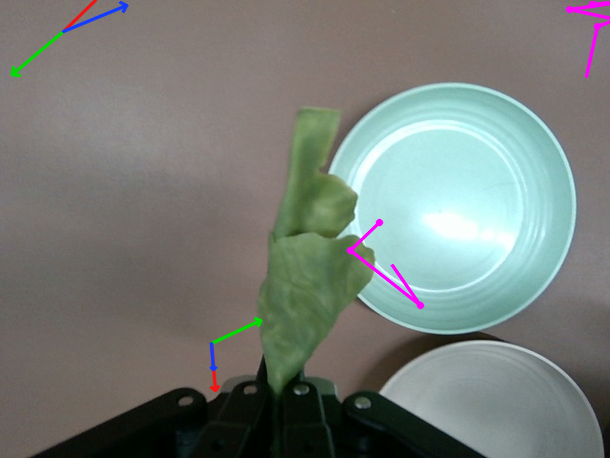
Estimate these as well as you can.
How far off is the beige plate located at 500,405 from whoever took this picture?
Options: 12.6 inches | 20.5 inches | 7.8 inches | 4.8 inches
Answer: 12.6 inches
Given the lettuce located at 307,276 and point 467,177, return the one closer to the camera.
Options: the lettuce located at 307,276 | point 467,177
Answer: the lettuce located at 307,276
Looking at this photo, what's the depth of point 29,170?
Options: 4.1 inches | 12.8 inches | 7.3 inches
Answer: 12.8 inches
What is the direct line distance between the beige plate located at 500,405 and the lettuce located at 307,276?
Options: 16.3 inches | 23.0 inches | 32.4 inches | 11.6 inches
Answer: 11.6 inches
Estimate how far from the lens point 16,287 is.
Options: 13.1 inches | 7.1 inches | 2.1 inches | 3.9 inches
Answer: 13.1 inches
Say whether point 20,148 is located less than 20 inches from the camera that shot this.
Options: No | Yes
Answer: Yes
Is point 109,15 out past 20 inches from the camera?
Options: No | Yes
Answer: No
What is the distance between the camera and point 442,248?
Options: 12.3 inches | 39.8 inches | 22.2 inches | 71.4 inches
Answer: 12.3 inches
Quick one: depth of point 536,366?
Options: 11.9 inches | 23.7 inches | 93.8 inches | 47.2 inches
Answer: 11.9 inches
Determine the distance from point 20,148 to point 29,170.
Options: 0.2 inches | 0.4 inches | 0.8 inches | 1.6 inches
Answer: 0.8 inches
